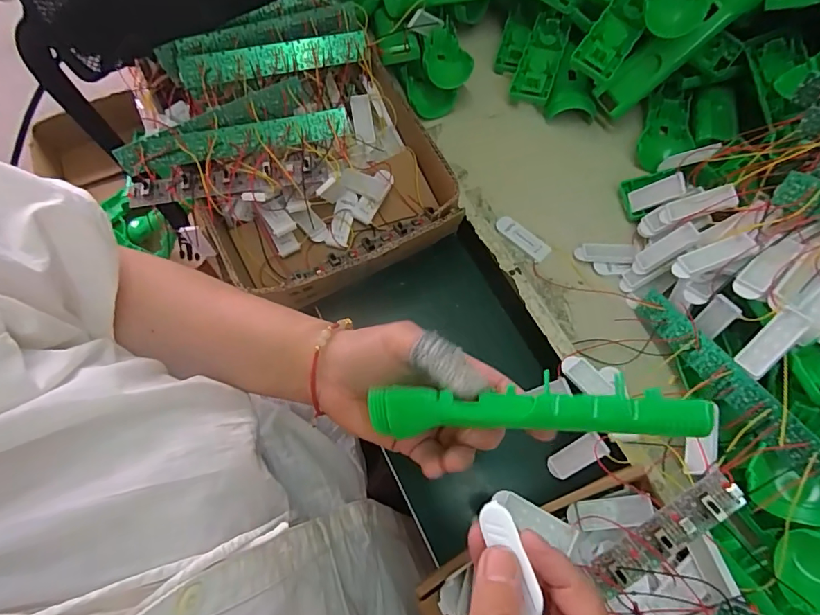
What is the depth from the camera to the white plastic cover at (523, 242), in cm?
43.8
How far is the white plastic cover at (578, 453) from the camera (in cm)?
37.5
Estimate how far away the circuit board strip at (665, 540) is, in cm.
29.1
